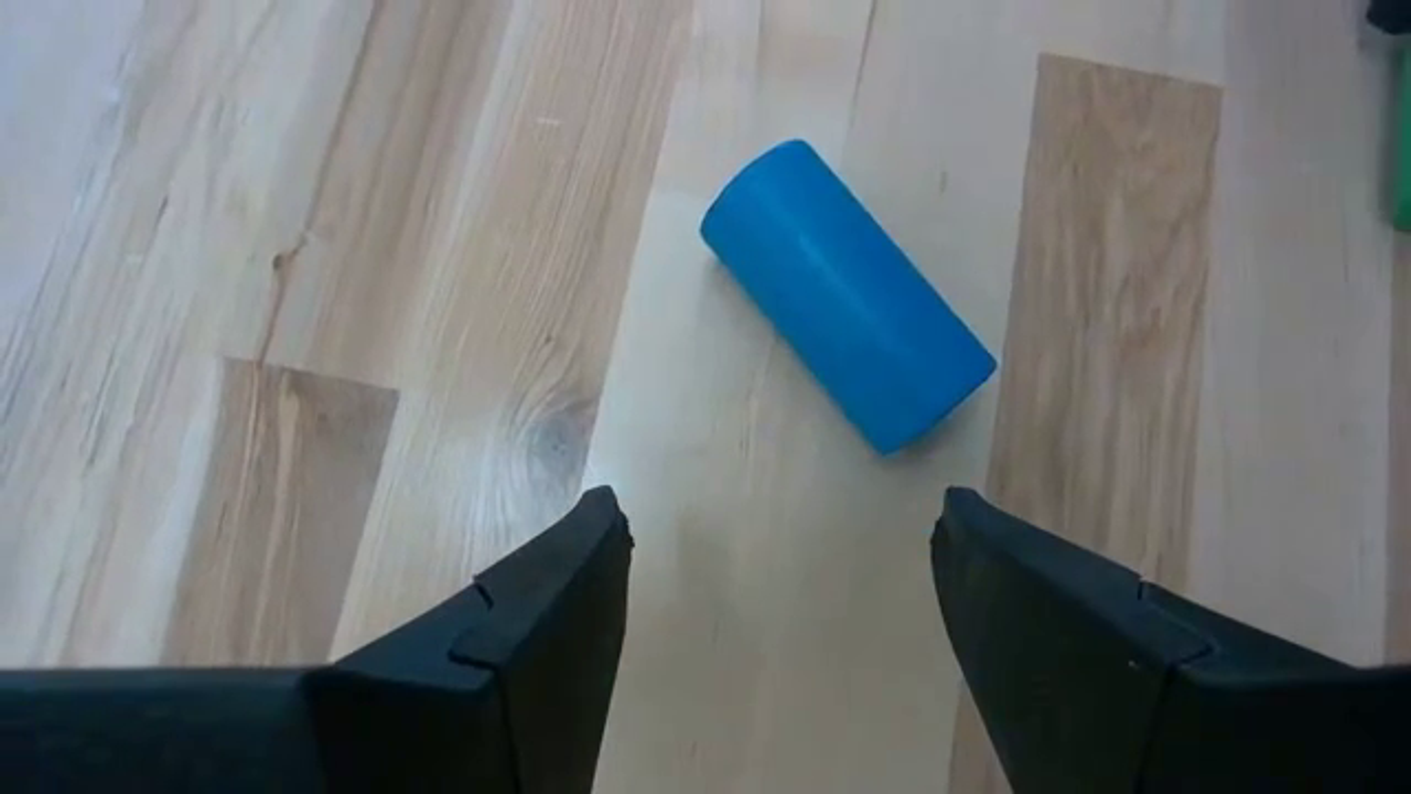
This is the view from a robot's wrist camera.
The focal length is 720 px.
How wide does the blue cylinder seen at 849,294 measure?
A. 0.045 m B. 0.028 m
B.
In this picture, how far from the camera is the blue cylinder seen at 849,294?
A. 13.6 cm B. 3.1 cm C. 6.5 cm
A.
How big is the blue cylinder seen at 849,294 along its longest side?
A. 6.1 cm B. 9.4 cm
A.
